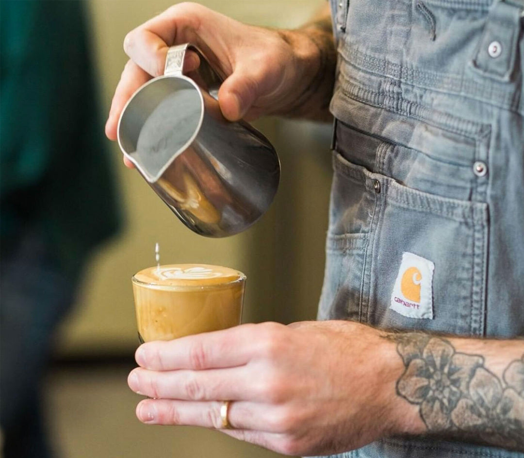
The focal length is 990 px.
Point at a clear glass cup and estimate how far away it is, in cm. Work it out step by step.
Position in the image: (187, 299)
Edges: (135, 307), (243, 292)
Span in pixels = sqrt((243 - 135)^2 + (307 - 292)^2) = 109 px
True span ≈ 7.5 cm
Depth = focal length * true span / span in pixels = 990 * 7.5 / 109 = 68.1 cm
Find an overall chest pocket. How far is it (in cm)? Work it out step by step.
Position in the image: (405, 242)
Edges: (361, 133), (436, 330)
Span in pixels = sqrt((436 - 361)^2 + (330 - 133)^2) = 211 px
True span ≈ 15.0 cm
Depth = focal length * true span / span in pixels = 990 * 15.0 / 211 = 70.4 cm
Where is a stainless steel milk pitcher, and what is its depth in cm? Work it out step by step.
Position in the image: (198, 150)
Edges: (149, 81), (250, 224)
Span in pixels = sqrt((250 - 149)^2 + (224 - 81)^2) = 175 px
True span ≈ 11.7 cm
Depth = focal length * true span / span in pixels = 990 * 11.7 / 175 = 66.2 cm
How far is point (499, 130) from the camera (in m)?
0.650
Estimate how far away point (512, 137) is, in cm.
64.7
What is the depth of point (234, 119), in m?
0.672
